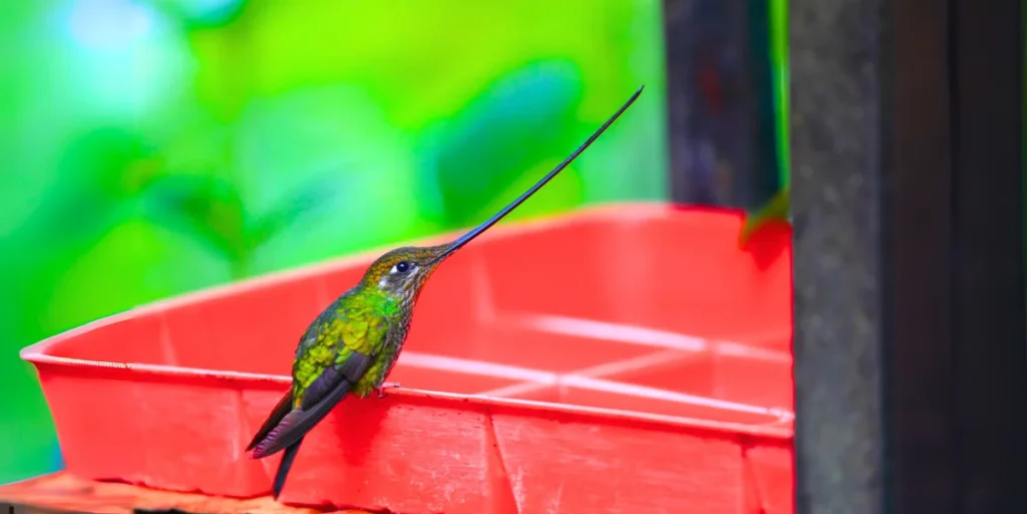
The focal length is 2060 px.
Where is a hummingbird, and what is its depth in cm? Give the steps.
Position in the image: (367, 333)
Endpoints: (253, 457), (644, 86)
Size in pixels = √((644 - 253)² + (457 - 86)²) = 539 px
True size ≈ 18.0 cm
Depth = focal length · true size / size in pixels = 2060 · 18.0 / 539 = 68.8 cm
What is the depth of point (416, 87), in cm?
101.6
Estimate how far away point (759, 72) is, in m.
1.036
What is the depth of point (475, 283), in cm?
95.5
